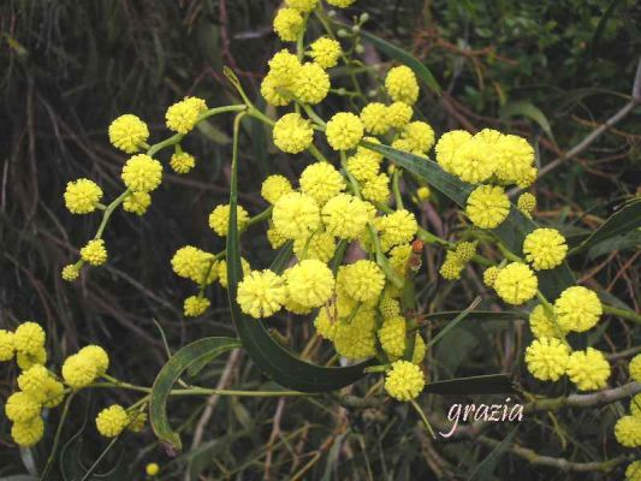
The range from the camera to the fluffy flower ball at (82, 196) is 33.3 cm.
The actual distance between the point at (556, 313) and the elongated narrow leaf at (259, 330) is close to 7.5 cm.
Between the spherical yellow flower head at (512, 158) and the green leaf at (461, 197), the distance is 2.0 cm.
